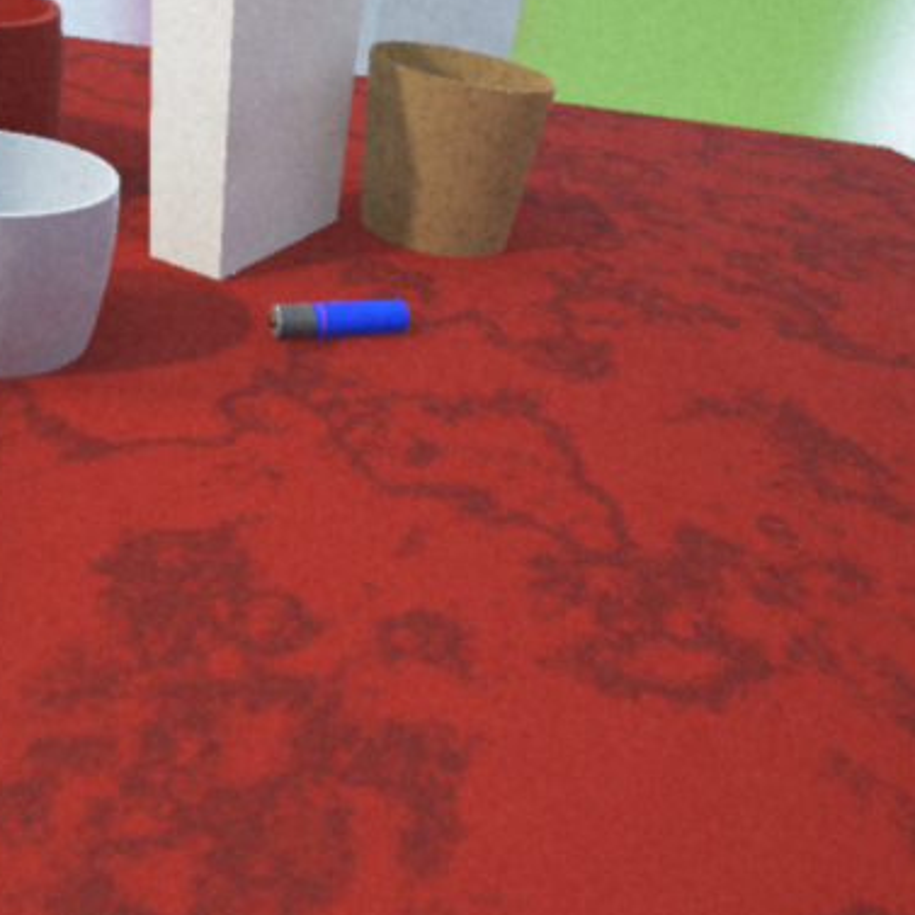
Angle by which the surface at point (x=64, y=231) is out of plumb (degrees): 3 degrees
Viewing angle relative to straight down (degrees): 59 degrees
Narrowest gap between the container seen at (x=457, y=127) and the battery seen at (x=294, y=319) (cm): 7.3 cm
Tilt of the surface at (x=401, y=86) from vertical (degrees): 4 degrees
